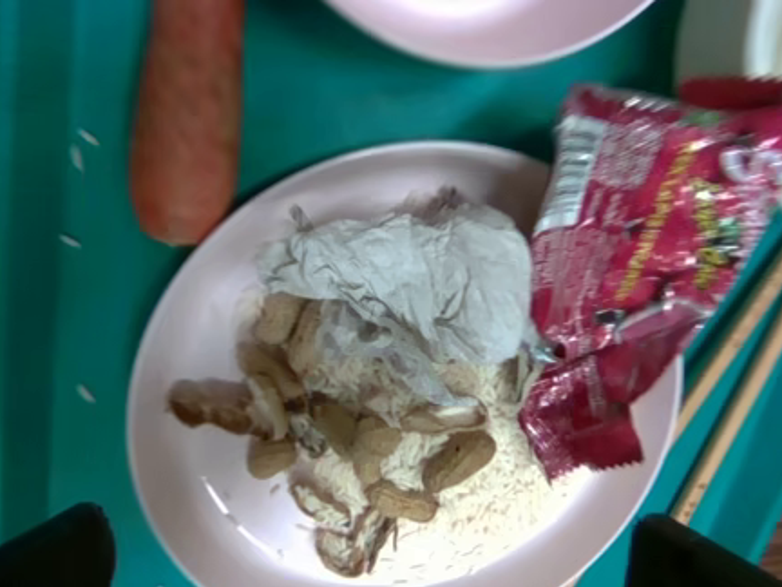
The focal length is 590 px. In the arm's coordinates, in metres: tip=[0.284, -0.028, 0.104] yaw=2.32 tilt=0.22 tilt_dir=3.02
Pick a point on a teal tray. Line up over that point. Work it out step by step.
Teal tray: at (341, 96)
Going straight down, the gripper lands at: (317, 339)
Gap right in the image ≈ 0.009 m
Gap up in the image ≈ 0.072 m
Image right, in the arm's axes = (cos(yaw), sin(yaw)) = (cos(2.32), sin(2.32)) = (-0.681, 0.732)
Image up, in the arm's axes = (-sin(yaw), cos(yaw)) = (-0.732, -0.681)
Move = gap right × image right + gap up × image up = 0.009 × (-0.681, 0.732) + 0.072 × (-0.732, -0.681) = (-0.059, -0.042) m
Target = tip + move = (0.284, -0.028) + (-0.059, -0.042) = (0.225, -0.070) m
Length of the move = √((-0.059)² + (-0.042)²) = 0.072 m
Lined up before moving (within 0.02 m)? 0.072 ≥ 0.02, so no
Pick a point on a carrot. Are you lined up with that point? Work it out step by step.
Carrot: at (183, 153)
Going straight down, the gripper lands at: (317, 339)
Gap right in the image ≈ -0.036 m
Gap up in the image ≈ 0.057 m
Image right, in the arm's axes = (cos(yaw), sin(yaw)) = (cos(2.32), sin(2.32)) = (-0.681, 0.732)
Image up, in the arm's axes = (-sin(yaw), cos(yaw)) = (-0.732, -0.681)
Move = gap right × image right + gap up × image up = -0.036 × (-0.681, 0.732) + 0.057 × (-0.732, -0.681) = (-0.017, -0.065) m
Target = tip + move = (0.284, -0.028) + (-0.017, -0.065) = (0.267, -0.093) m
Length of the move = √((-0.017)² + (-0.065)²) = 0.067 m
Lined up (within 0.02 m)? 0.067 ≥ 0.02, so no
